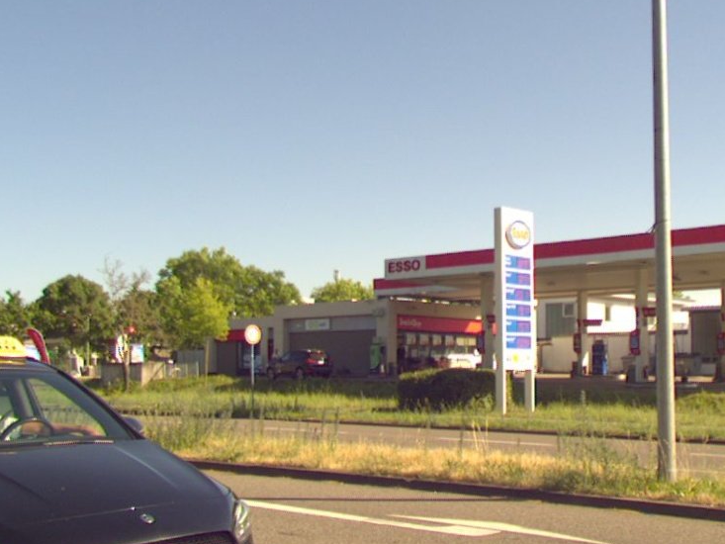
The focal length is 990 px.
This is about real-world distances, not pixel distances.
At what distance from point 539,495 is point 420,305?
47.1 metres

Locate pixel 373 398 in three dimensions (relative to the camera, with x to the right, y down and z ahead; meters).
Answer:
(0.49, 5.10, 40.65)

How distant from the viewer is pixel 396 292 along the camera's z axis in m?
54.3

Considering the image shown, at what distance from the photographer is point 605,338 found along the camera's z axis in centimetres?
6376

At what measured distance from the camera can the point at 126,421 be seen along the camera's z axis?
5.75m

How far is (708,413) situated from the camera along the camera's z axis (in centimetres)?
2801

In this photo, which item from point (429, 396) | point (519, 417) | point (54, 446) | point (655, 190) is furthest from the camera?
point (429, 396)

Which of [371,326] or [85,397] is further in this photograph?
[371,326]

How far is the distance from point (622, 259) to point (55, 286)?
48.7 m

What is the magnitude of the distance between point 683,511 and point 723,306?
53982mm

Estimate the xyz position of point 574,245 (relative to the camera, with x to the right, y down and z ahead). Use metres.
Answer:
(8.45, -1.00, 39.11)

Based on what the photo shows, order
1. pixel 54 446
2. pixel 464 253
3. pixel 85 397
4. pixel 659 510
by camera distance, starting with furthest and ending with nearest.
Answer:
pixel 464 253 → pixel 659 510 → pixel 85 397 → pixel 54 446

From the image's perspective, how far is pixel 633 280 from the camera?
46152 mm

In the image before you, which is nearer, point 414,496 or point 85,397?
point 85,397

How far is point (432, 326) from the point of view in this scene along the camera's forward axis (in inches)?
2276

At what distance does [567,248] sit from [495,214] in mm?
9021

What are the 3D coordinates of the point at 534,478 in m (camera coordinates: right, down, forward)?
(1.78, 2.07, 10.04)

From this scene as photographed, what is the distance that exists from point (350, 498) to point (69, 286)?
66.6m

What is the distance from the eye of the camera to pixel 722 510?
334 inches

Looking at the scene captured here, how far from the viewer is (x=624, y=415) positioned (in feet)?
91.4

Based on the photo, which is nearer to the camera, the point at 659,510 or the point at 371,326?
the point at 659,510

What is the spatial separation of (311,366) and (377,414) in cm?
1774

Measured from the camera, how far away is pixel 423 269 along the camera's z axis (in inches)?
1750
